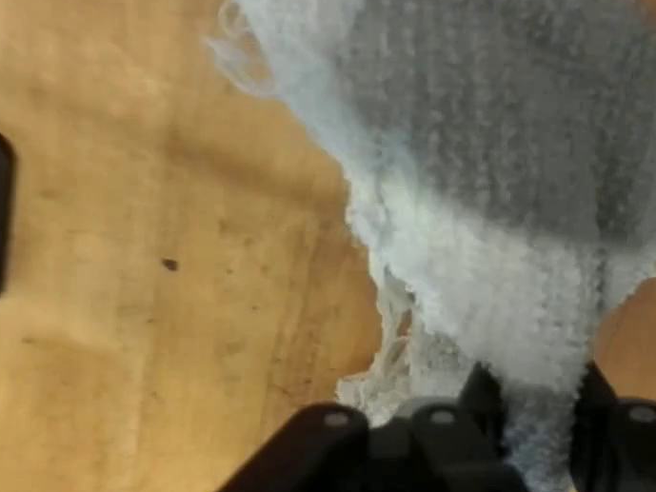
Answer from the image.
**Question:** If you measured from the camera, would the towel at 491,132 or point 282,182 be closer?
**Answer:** The towel at 491,132

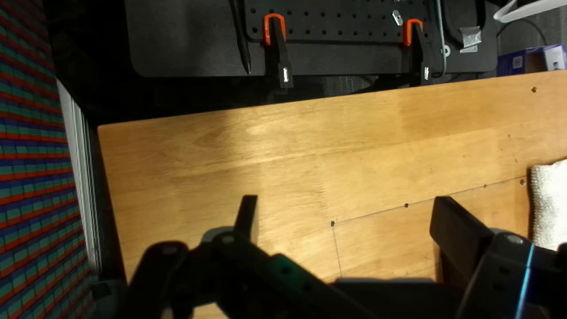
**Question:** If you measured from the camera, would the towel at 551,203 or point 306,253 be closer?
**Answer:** Point 306,253

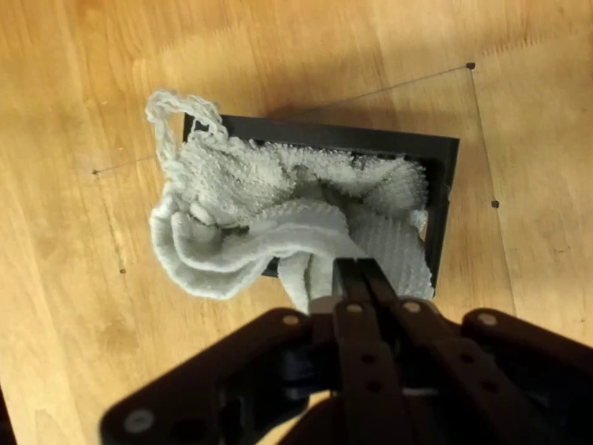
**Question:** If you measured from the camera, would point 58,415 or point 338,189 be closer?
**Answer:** Point 338,189

